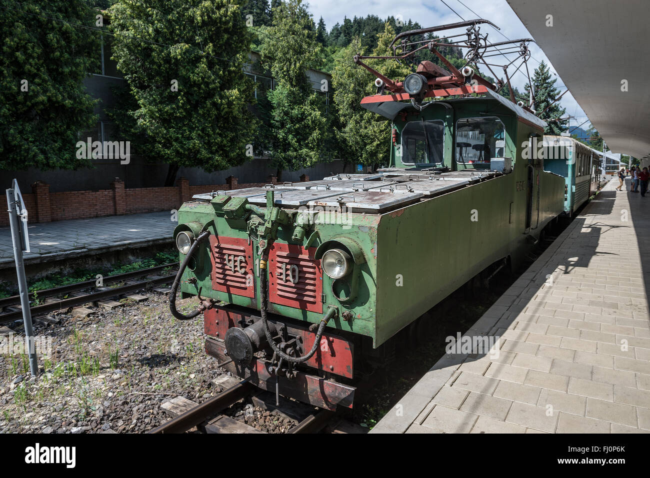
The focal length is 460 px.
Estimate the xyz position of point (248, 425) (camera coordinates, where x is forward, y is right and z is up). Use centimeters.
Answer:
(408, -68, -165)

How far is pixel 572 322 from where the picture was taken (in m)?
5.70

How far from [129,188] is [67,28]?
24.2 ft

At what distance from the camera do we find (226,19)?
59.4 ft

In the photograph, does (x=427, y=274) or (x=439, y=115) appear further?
(x=439, y=115)

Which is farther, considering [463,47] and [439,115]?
[463,47]

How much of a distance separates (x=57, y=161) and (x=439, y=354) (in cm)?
1343

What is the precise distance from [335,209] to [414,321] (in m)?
1.63

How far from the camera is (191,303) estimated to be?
7.55m

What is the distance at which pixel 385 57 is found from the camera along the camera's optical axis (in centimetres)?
878

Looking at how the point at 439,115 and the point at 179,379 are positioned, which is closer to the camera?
the point at 179,379

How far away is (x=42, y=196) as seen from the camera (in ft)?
49.2

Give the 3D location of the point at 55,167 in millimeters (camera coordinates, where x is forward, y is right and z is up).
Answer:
(14367, -8375, 2240)

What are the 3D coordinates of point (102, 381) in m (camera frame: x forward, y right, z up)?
(4.98, -2.40, -1.54)

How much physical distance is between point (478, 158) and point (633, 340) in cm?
319

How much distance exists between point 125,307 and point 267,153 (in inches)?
685

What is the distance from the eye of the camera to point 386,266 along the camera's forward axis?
369 centimetres

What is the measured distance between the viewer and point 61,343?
6.11m

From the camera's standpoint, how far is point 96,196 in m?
16.8

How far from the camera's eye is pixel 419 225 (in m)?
4.14

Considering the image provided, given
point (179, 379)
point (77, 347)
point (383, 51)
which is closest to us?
point (179, 379)

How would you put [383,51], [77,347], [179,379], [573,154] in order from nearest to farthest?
[179,379] → [77,347] → [573,154] → [383,51]

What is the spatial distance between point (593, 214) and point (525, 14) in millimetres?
13725
